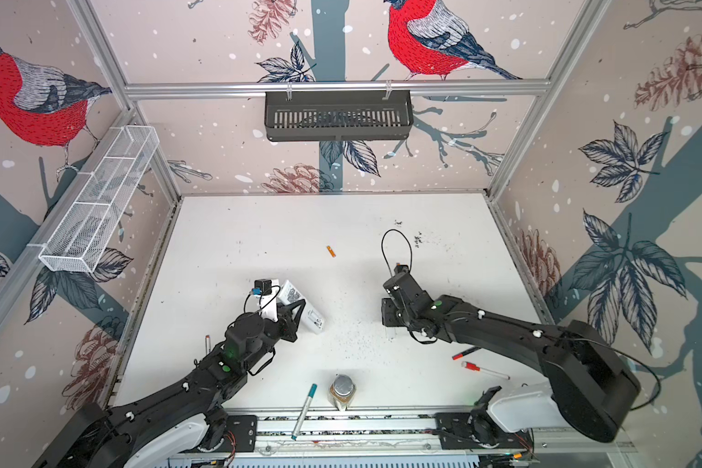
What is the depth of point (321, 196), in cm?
129.9
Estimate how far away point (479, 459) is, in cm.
71.4
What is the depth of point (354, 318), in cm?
93.2
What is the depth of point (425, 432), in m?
0.76
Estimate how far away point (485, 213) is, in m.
1.20
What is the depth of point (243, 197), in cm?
129.6
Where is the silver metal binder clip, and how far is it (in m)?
(342, 388), 0.707 m
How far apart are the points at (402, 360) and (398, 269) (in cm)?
24.1
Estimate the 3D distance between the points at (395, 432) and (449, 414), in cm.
13.0
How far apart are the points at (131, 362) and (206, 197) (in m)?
0.64
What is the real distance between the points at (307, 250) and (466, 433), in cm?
62.8
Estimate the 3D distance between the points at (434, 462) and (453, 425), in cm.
8.7
